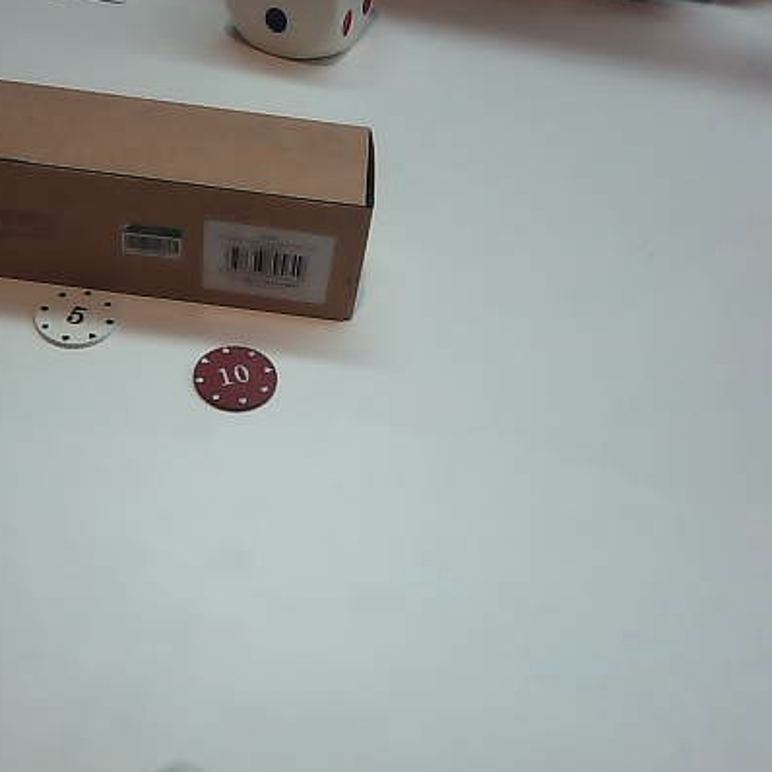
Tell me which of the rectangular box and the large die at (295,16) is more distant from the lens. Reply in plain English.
The large die is further away.

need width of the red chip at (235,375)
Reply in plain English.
About 1.5 inches across.

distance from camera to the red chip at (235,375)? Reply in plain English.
Maybe 16.0 inches.

